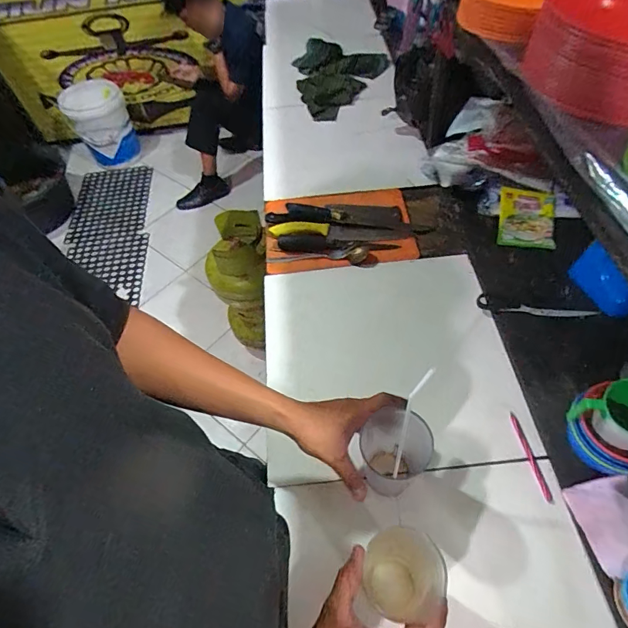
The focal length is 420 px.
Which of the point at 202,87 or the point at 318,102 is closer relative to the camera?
the point at 318,102

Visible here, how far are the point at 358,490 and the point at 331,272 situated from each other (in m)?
0.465

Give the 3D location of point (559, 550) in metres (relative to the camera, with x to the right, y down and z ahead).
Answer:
(0.308, 0.297, 0.505)

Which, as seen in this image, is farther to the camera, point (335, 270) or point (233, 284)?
point (233, 284)

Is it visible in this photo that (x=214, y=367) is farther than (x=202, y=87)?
No

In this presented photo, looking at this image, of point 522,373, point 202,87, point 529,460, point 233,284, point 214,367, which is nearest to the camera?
point 214,367

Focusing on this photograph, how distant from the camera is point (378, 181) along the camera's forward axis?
3.705 ft

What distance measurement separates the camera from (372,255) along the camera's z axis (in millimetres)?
848

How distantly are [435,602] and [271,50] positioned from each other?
5.621ft

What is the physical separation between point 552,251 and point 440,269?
0.222 m

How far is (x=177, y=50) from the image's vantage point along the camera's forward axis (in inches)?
95.13

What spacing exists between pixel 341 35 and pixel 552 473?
161.0 centimetres

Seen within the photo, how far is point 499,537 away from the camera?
1.727ft

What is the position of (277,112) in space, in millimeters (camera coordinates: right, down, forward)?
(-108, -605, 1285)

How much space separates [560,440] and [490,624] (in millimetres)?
258

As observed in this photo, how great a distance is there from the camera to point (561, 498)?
21.11 inches

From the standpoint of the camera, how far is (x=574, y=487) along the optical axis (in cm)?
53.3

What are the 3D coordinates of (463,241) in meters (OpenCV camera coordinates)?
(0.306, -0.147, 0.848)

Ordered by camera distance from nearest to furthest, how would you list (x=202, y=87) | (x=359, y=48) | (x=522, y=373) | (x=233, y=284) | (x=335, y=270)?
(x=522, y=373)
(x=335, y=270)
(x=233, y=284)
(x=359, y=48)
(x=202, y=87)

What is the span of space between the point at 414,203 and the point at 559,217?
0.974 ft

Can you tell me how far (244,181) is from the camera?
2.451m

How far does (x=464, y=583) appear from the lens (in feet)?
1.626

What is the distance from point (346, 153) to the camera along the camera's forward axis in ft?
3.856
